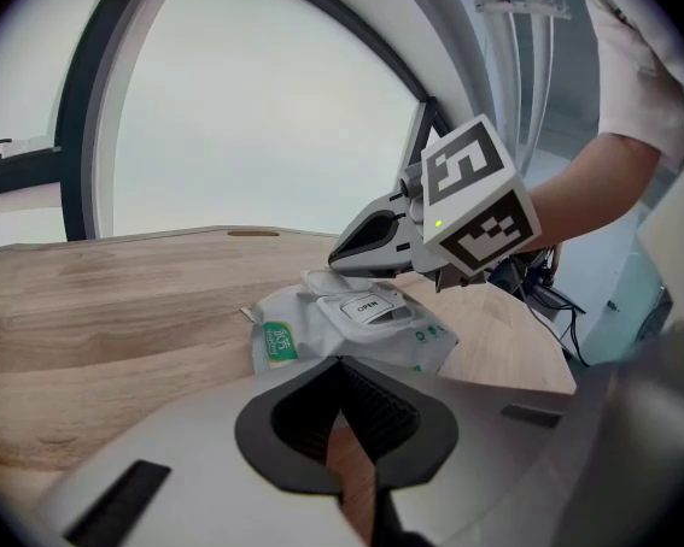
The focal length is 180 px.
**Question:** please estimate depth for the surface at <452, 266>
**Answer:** 12.6 cm

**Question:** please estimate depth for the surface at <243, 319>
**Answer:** 15.7 cm

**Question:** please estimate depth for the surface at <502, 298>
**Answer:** 46.1 cm

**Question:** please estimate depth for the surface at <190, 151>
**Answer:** 42.6 cm

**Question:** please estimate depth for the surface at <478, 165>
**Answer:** 8.2 cm

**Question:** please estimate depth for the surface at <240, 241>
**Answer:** 32.1 cm

